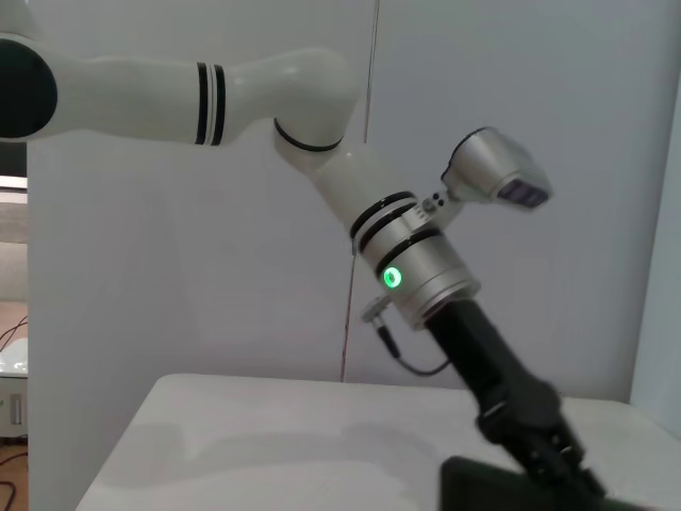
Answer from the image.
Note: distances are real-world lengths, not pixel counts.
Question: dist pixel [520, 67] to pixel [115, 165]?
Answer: 47.1 centimetres

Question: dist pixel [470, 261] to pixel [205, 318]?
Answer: 32.6 centimetres

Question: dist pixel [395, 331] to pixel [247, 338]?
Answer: 18.0 centimetres

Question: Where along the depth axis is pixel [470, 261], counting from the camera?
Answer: 78.2 centimetres

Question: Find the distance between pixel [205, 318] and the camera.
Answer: 76.6 centimetres

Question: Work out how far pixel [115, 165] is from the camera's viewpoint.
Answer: 72.2 centimetres

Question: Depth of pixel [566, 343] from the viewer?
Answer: 81.2 centimetres

